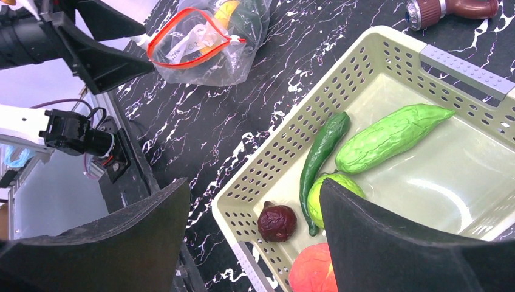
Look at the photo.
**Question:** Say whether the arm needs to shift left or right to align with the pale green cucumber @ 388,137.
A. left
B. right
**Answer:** B

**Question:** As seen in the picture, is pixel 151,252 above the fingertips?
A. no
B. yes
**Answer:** A

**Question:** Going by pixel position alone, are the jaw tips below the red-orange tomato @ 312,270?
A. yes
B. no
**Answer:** B

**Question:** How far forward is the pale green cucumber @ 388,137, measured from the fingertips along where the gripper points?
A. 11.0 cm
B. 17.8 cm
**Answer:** A

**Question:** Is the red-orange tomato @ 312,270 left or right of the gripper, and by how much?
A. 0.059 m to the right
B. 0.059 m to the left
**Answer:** A

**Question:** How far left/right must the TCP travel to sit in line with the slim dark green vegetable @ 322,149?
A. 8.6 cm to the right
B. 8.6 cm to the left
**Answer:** A

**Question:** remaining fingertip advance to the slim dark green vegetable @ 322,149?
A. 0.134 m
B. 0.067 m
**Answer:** A

